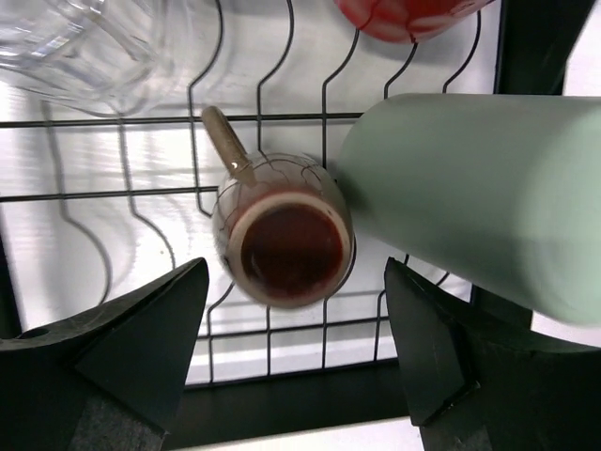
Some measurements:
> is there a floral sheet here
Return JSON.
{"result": false}
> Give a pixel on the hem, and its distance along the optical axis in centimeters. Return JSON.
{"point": null, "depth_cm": null}
> Is there a brown glazed mug in view? Return JSON.
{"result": true}
